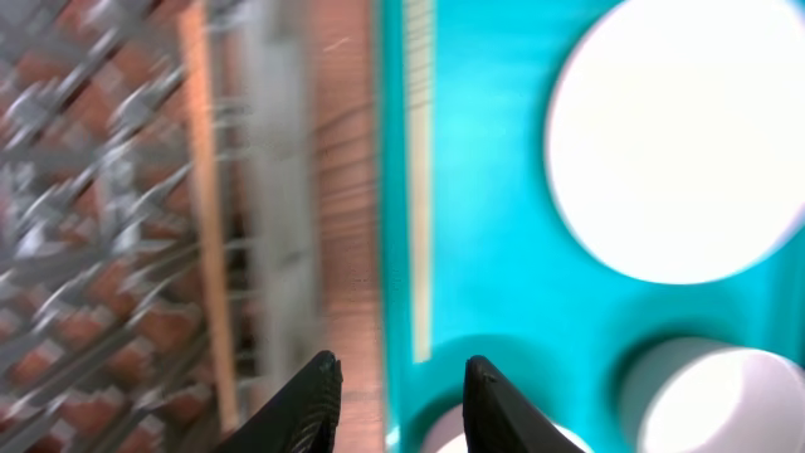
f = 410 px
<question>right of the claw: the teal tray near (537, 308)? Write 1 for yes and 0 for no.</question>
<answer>1</answer>
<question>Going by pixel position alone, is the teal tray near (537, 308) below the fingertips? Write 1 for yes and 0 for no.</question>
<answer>0.</answer>
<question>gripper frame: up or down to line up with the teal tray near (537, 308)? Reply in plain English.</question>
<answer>You'd move down.</answer>
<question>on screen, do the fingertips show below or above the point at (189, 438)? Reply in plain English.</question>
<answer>In the frame, the fingertips are above the point at (189, 438).</answer>
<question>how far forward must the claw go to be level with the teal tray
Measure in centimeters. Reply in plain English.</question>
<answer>16.0 cm ahead.</answer>
